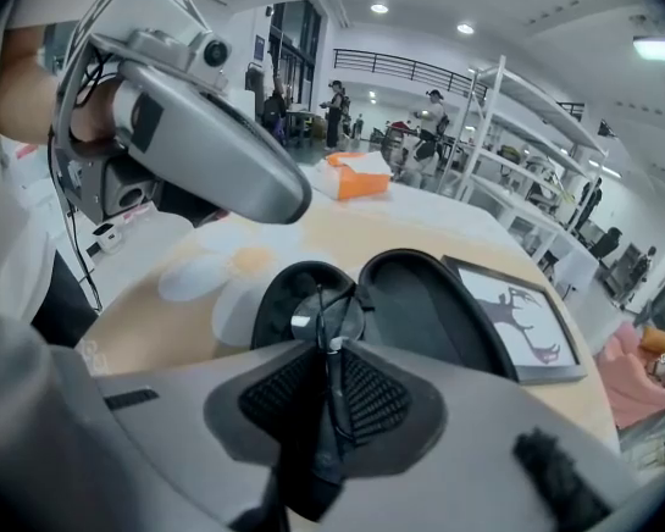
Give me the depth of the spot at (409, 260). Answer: 160 mm.
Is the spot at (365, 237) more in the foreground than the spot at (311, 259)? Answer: No
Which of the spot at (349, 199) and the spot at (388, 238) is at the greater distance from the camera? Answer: It's the spot at (349, 199).
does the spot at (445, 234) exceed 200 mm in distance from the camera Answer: Yes
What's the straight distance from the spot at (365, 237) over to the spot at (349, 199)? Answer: Around 132 mm.
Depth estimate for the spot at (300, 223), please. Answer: Approximately 259 mm.
